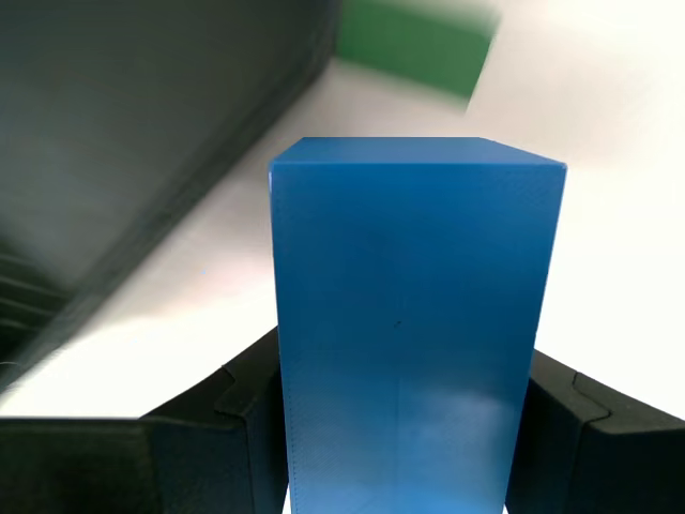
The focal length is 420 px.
1. Compare the depth of the spot at x=81, y=331 and the spot at x=393, y=474; which is closer to the camera?
the spot at x=393, y=474
2. At what distance from the camera does the spot at x=94, y=459 appear (cm)? Roughly is fine.
The depth is 3 cm.
3. How far do you reckon the spot at x=407, y=380 is from the spot at x=200, y=150 (cm)? Roughly is fine.
roughly 11 cm
4. Which one's further back, the spot at x=200, y=150 or the spot at x=407, y=380?
The spot at x=200, y=150.
5. How far back from the lens is the spot at x=332, y=453 (cm)? Roughly is fine.
7 cm.
